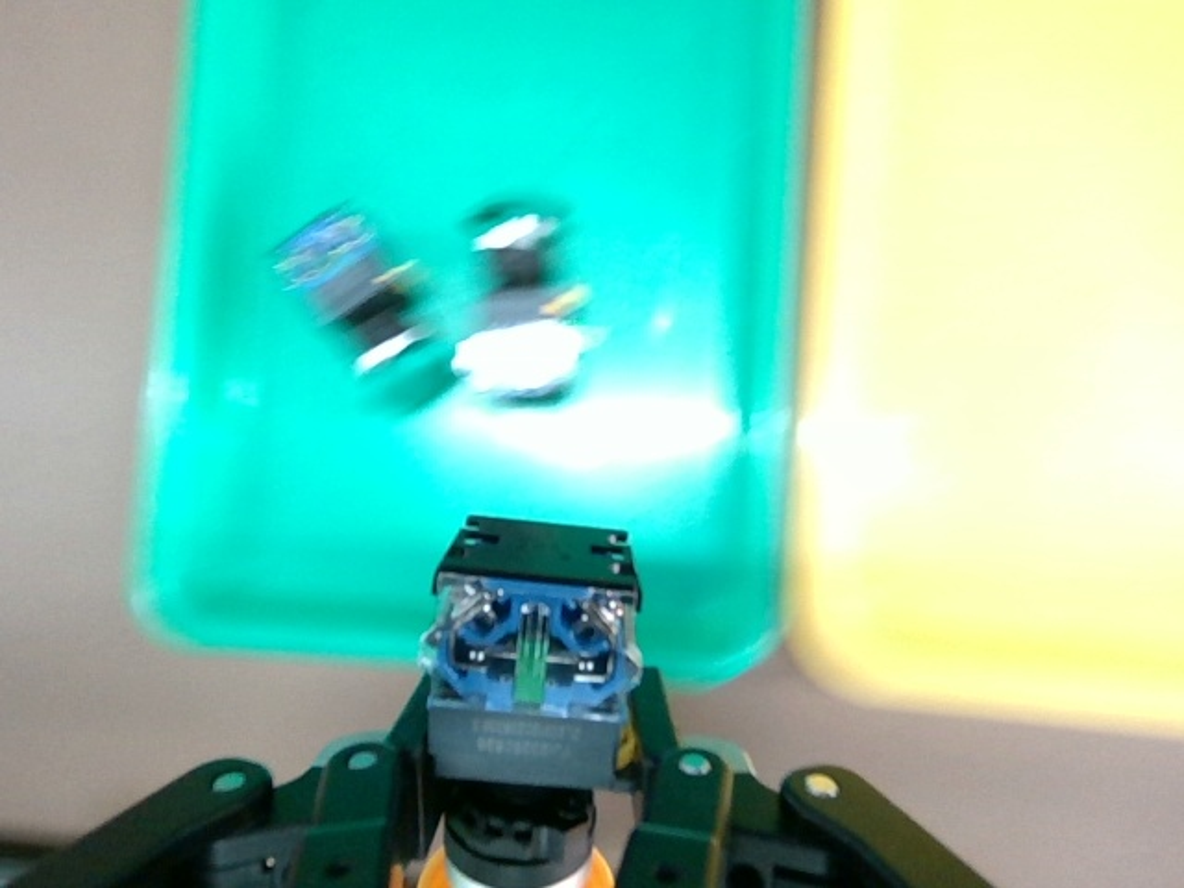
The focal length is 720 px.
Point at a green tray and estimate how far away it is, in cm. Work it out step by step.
Location: (309, 489)
Opposite edges: (158, 312), (790, 343)
Apparent size = sqrt((790 - 158)**2 + (343 - 312)**2) = 633 px
True size ~ 25.3 cm
Depth = focal length * true size / apparent size = 720 * 25.3 / 633 = 28.8 cm
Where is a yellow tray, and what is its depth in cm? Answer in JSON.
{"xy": [988, 528], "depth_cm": 28.8}
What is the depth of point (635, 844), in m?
0.090
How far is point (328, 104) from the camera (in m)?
0.317
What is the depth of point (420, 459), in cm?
30.5
